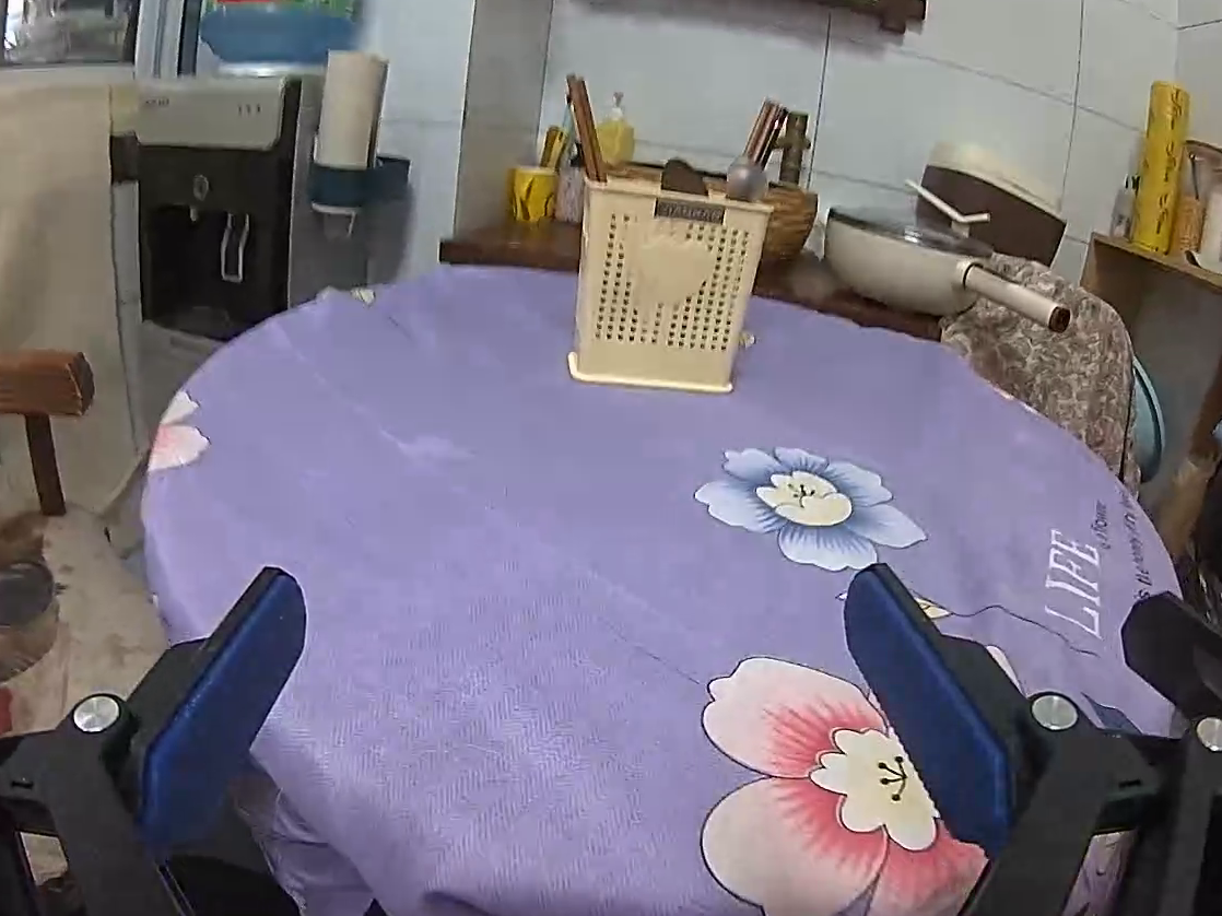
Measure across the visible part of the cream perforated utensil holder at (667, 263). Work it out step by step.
True span ≈ 13.3 cm
Edges: (578, 275), (747, 299)
Apparent span = sqrt((747 - 578)^2 + (299 - 275)^2) = 171 px
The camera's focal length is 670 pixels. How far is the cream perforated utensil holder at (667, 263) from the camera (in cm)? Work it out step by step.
Distance = focal length * true span / apparent span = 670 * 13.3 / 171 = 52.1 cm
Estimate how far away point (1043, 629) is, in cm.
25.5
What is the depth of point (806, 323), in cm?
76.5
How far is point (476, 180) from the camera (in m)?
1.133
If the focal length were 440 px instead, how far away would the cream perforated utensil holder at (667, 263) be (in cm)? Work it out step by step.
Distance = focal length * true span / apparent span = 440 * 13.3 / 171 = 34.2 cm
